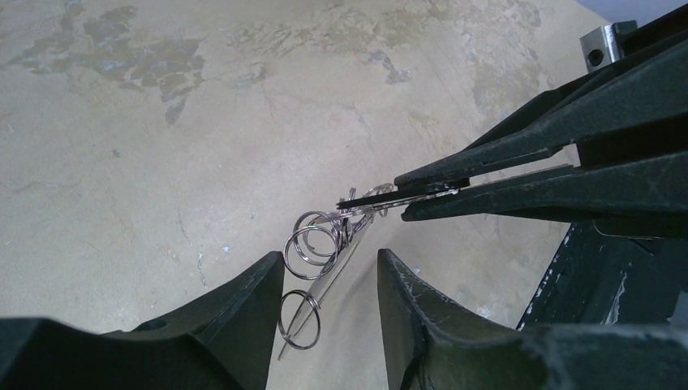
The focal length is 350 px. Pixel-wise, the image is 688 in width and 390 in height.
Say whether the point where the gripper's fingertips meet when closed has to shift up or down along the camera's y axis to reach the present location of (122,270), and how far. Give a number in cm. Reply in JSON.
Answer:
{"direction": "down", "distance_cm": 3.2}

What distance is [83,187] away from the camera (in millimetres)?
293

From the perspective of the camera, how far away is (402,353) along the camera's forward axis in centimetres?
8.5

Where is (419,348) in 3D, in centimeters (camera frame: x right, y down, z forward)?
(1.4, 2.9, 6.8)

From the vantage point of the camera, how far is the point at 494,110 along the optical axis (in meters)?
0.410

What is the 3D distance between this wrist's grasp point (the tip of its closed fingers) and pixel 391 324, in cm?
5.0

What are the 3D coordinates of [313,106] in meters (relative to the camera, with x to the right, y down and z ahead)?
(-0.038, -0.097, 0.369)

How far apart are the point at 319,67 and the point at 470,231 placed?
24.1 centimetres

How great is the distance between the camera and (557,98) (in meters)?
0.133

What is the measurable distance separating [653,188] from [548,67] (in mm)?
458

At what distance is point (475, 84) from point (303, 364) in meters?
0.361

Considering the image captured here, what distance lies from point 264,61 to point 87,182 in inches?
8.24

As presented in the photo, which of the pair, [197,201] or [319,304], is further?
[197,201]

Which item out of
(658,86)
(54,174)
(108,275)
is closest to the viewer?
(658,86)

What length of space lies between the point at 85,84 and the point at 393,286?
14.99 inches

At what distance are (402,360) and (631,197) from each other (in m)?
0.068

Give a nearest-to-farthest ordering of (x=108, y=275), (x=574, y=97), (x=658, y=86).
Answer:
(x=658, y=86), (x=574, y=97), (x=108, y=275)

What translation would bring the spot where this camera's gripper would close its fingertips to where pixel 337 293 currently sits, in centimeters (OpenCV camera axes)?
(-0.2, 5.4, 14.2)

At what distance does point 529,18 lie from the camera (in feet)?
1.643

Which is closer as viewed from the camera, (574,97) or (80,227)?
(574,97)

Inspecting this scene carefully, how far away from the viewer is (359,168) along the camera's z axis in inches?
13.59

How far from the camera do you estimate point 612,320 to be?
0.310m

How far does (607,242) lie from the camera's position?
13.74 inches

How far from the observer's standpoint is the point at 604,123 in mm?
84

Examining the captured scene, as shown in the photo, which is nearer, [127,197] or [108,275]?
[108,275]

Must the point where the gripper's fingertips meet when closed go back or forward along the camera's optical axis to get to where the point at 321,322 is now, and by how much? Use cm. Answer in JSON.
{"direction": "forward", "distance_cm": 13.0}

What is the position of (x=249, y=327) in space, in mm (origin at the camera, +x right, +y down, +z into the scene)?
(-26, 34, 91)
